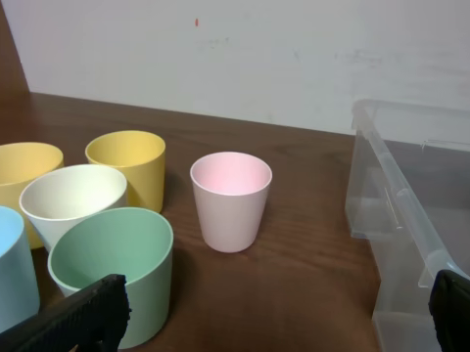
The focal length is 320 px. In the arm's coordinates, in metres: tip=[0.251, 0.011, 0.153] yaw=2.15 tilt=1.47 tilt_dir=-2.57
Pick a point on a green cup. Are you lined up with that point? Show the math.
Green cup: at (119, 242)
Going straight down, the gripper lands: below the image
Error right in the image: about -0.110 m
Error up in the image: about 0.124 m
Image right, in the arm's axes = (cos(yaw), sin(yaw)) = (cos(2.15), sin(2.15)) = (-0.547, 0.837)
Image up, in the arm's axes = (-sin(yaw), cos(yaw)) = (-0.837, -0.547)
Move = error right * image right + error up * image up = -0.110 * (-0.547, 0.837) + 0.124 * (-0.837, -0.547) = (-0.044, -0.160) m
Goal = tip + move = (0.251, 0.011) + (-0.044, -0.160) = (0.207, -0.149) m
Length of the move = sqrt((-0.044)^2 + (-0.160)^2) = 0.166 m
Lined up (within 0.02 m)? 0.166 >= 0.02, so no
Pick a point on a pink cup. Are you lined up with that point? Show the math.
Pink cup: at (230, 175)
Going straight down, the gripper lands: below the image
Error right in the image: about -0.033 m
Error up in the image: about 0.229 m
Image right, in the arm's axes = (cos(yaw), sin(yaw)) = (cos(2.15), sin(2.15)) = (-0.547, 0.837)
Image up, in the arm's axes = (-sin(yaw), cos(yaw)) = (-0.837, -0.547)
Move = error right * image right + error up * image up = -0.033 * (-0.547, 0.837) + 0.229 * (-0.837, -0.547) = (-0.174, -0.153) m
Goal = tip + move = (0.251, 0.011) + (-0.174, -0.153) = (0.077, -0.142) m
Length of the move = sqrt((-0.174)^2 + (-0.153)^2) = 0.232 m
Lined up (within 0.02 m)? 0.232 >= 0.02, so no
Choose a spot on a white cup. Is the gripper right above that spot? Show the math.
White cup: at (80, 190)
Going straight down, the gripper lands: below the image
Error right in the image: about -0.166 m
Error up in the image: about 0.177 m
Image right, in the arm's axes = (cos(yaw), sin(yaw)) = (cos(2.15), sin(2.15)) = (-0.547, 0.837)
Image up, in the arm's axes = (-sin(yaw), cos(yaw)) = (-0.837, -0.547)
Move = error right * image right + error up * image up = -0.166 * (-0.547, 0.837) + 0.177 * (-0.837, -0.547) = (-0.057, -0.236) m
Goal = tip + move = (0.251, 0.011) + (-0.057, -0.236) = (0.194, -0.225) m
Length of the move = sqrt((-0.057)^2 + (-0.236)^2) = 0.243 m
Lined up (within 0.02 m)? 0.243 >= 0.02, so no
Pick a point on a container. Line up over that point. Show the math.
Container: at (442, 161)
Going straight down, the gripper lands: below the image
Error right in the image: about 0.218 m
Error up in the image: about 0.279 m
Image right, in the arm's axes = (cos(yaw), sin(yaw)) = (cos(2.15), sin(2.15)) = (-0.547, 0.837)
Image up, in the arm's axes = (-sin(yaw), cos(yaw)) = (-0.837, -0.547)
Move = error right * image right + error up * image up = 0.218 * (-0.547, 0.837) + 0.279 * (-0.837, -0.547) = (-0.353, 0.030) m
Goal = tip + move = (0.251, 0.011) + (-0.353, 0.030) = (-0.102, 0.041) m
Length of the move = sqrt((-0.353)^2 + 0.030^2) = 0.354 m
Lined up before moving (within 0.02 m)? 0.354 >= 0.02, so no
